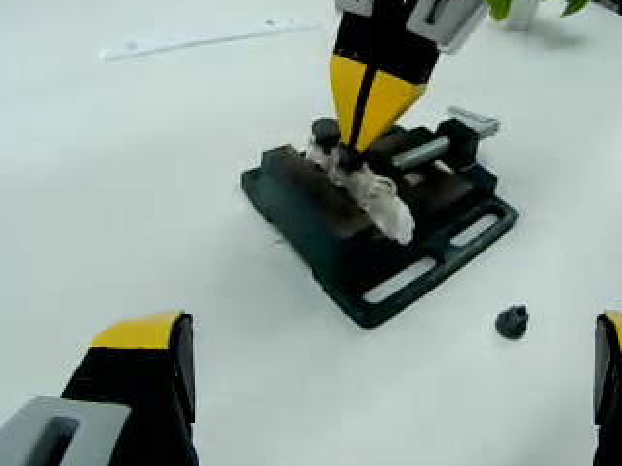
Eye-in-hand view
> Need to know the nearer one: the point at (180, 96) or the point at (312, 285).
The point at (312, 285), I think.
> Would you say the point at (184, 242) is behind the point at (264, 387), depth-wise, from the camera's view?
yes
> Tell me the distance from the camera to the point at (217, 264).
231 mm, roughly.
